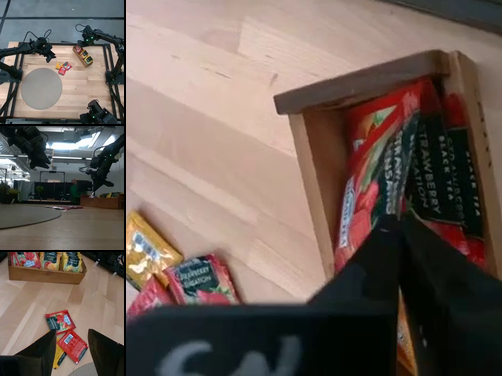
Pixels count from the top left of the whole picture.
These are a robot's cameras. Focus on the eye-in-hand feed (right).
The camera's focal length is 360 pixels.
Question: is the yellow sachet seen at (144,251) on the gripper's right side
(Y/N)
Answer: N.

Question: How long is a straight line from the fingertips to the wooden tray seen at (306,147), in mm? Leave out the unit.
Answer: 70

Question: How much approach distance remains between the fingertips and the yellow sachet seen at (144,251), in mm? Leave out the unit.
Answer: 163

